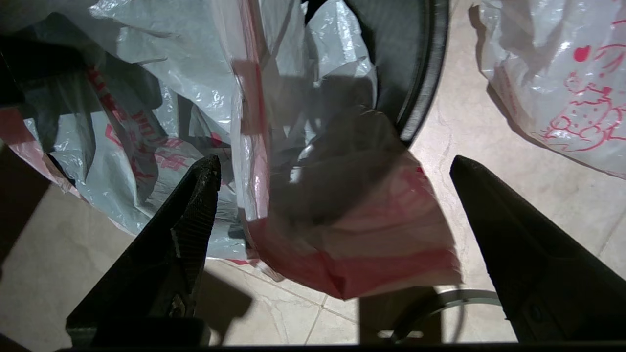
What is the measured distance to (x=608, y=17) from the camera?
28.2cm

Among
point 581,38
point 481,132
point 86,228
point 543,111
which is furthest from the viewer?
point 86,228

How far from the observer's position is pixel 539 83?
1.001 feet

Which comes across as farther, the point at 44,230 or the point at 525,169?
the point at 44,230

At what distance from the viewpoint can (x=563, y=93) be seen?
30.7 centimetres

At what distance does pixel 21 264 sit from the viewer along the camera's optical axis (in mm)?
526

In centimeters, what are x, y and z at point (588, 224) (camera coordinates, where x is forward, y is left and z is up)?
(41.8, -36.7, -6.2)

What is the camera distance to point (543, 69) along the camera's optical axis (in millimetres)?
297

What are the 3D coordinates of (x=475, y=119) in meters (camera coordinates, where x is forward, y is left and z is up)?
(0.416, -0.213, 0.077)

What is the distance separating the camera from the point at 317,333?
1.554 feet

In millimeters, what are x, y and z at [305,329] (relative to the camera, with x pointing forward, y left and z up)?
(476, 13, -229)

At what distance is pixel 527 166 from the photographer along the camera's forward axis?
1.364ft

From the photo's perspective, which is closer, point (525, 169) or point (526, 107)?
point (526, 107)

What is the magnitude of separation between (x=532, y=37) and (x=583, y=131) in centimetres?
11.5

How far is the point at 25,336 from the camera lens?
541 millimetres

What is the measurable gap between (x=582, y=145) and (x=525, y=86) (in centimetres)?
10.3

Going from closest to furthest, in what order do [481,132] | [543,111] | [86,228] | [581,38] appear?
1. [581,38]
2. [543,111]
3. [481,132]
4. [86,228]

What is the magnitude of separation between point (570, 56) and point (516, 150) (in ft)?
0.501

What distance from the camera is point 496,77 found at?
39.5cm

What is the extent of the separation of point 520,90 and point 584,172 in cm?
18.2

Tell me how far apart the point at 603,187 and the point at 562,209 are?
0.185 ft

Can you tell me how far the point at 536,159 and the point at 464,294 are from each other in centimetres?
20.6

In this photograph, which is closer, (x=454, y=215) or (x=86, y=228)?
(x=454, y=215)
